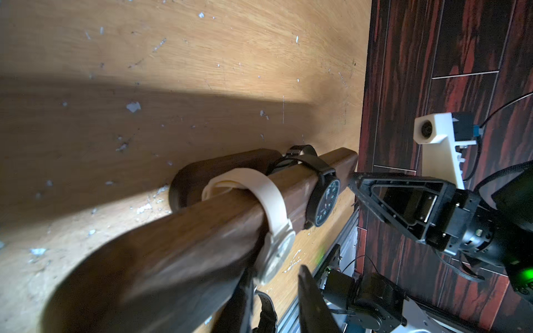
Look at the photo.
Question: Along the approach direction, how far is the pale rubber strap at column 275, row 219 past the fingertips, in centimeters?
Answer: It's 1.0 cm.

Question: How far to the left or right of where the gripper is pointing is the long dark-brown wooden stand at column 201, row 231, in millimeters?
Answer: For the long dark-brown wooden stand at column 201, row 231: 25 mm to the left.

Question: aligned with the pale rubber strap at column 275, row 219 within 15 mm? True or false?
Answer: False

